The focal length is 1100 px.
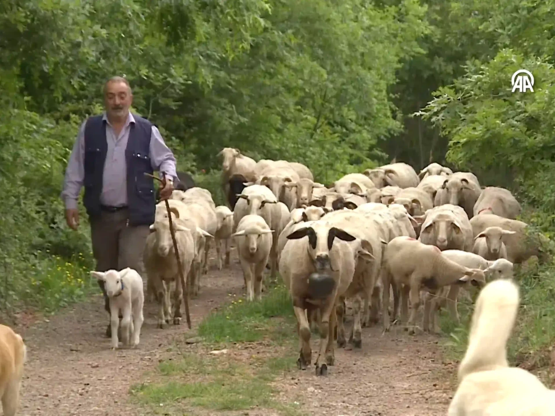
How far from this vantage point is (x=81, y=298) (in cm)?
1452

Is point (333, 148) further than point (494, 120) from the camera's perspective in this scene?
Yes

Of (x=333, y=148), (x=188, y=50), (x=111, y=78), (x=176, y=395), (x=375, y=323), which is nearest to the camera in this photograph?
(x=176, y=395)

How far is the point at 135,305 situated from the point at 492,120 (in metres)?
4.76

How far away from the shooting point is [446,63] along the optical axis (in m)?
40.9

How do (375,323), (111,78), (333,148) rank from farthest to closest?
1. (333,148)
2. (375,323)
3. (111,78)

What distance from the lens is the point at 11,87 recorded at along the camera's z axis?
12.6 m

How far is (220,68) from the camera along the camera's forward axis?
2436 cm

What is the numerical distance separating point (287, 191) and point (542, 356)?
11.5 m

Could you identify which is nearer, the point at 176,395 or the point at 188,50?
the point at 176,395

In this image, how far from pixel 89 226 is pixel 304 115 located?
39.0ft

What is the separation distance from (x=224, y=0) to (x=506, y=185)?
13739 mm

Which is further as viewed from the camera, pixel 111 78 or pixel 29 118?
pixel 29 118

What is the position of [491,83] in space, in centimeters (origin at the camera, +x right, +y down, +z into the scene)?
(266, -154, 1375)

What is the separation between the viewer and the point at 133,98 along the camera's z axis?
836 inches

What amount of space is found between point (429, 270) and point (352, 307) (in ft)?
3.44

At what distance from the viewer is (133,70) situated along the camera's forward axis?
15.8 meters

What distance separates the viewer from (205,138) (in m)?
25.7

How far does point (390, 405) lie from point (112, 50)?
6.31m

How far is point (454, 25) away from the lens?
38810 mm

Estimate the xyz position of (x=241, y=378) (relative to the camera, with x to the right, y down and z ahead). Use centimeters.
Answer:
(-31, 148, 957)

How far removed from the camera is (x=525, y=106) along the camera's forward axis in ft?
42.1

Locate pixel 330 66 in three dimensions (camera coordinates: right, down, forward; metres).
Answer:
(1.32, -3.50, 27.36)
